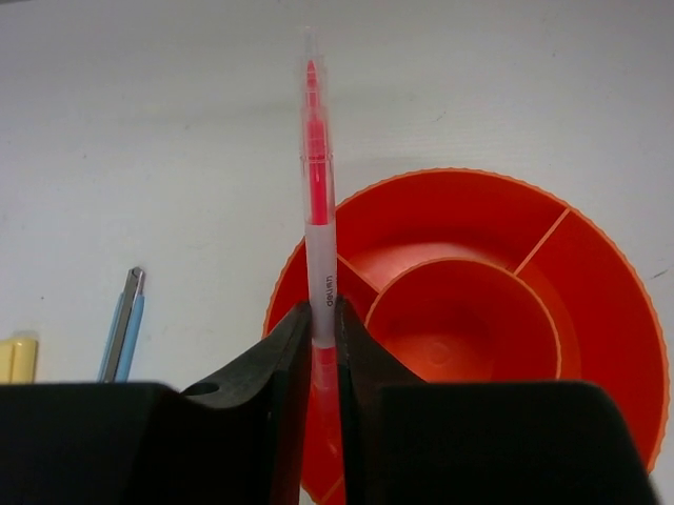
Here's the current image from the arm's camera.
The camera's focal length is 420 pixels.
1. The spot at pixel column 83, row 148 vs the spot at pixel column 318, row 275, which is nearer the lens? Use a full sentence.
Between the spot at pixel column 83, row 148 and the spot at pixel column 318, row 275, the lens is nearest to the spot at pixel column 318, row 275.
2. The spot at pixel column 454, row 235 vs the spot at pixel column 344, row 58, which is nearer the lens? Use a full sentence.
Between the spot at pixel column 454, row 235 and the spot at pixel column 344, row 58, the lens is nearest to the spot at pixel column 454, row 235.
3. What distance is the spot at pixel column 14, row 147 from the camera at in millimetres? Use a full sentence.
Along the camera's viewing axis, the spot at pixel column 14, row 147 is 335 millimetres out.
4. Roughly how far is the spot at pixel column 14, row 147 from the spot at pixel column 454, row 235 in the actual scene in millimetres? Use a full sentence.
Measured in 3D, the distance from the spot at pixel column 14, row 147 to the spot at pixel column 454, row 235 is 357 millimetres.
